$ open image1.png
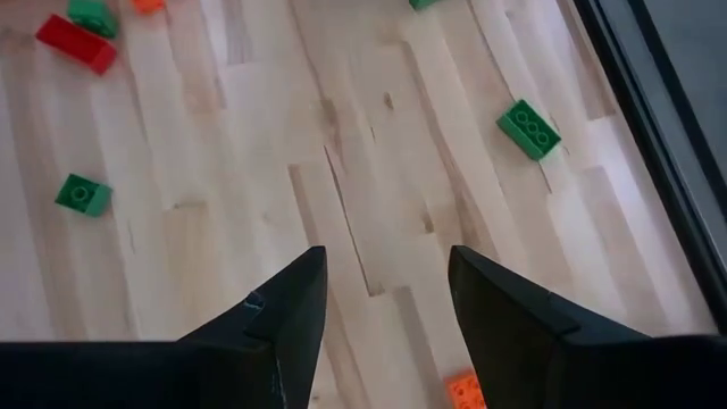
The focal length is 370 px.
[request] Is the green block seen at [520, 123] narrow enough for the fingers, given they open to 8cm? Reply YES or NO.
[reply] YES
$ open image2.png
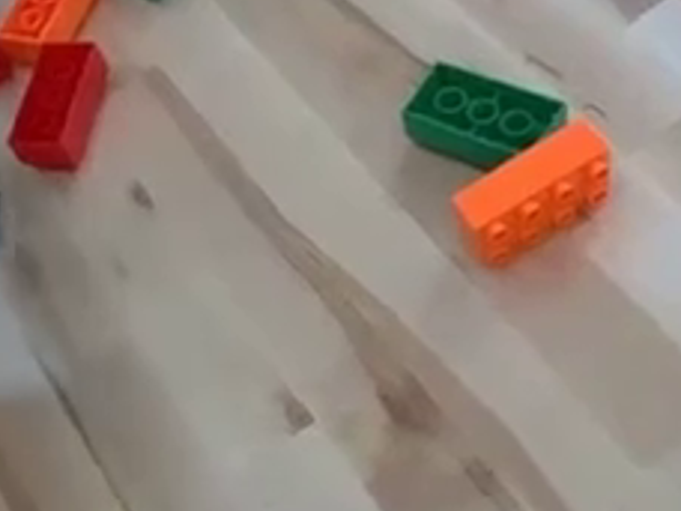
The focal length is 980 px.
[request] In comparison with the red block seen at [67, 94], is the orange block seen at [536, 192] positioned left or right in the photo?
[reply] Right
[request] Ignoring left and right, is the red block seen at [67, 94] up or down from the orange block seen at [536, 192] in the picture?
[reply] Up
